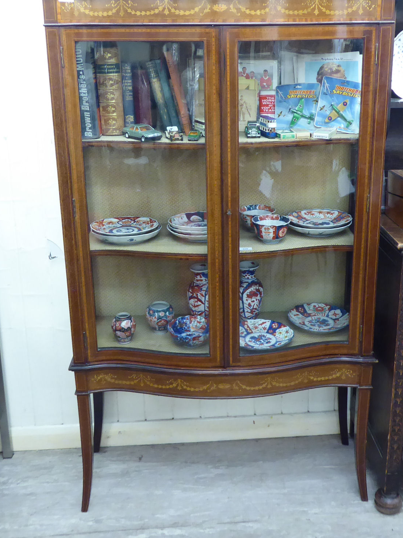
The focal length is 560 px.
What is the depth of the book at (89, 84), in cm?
155.7
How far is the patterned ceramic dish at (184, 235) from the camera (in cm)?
167.6
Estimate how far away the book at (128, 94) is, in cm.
162.5
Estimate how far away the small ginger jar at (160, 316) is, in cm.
180.9
